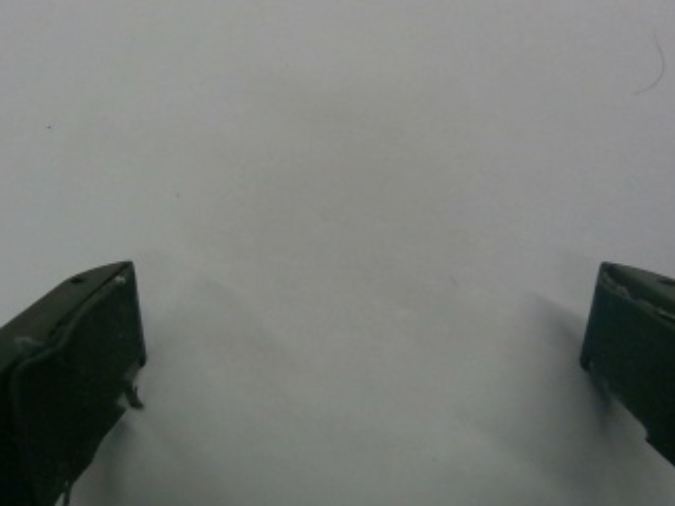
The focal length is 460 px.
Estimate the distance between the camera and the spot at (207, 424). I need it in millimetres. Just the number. 95
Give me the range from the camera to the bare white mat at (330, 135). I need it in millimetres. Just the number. 128
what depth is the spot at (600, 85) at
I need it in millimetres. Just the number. 140
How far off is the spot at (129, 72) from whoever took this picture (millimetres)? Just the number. 136
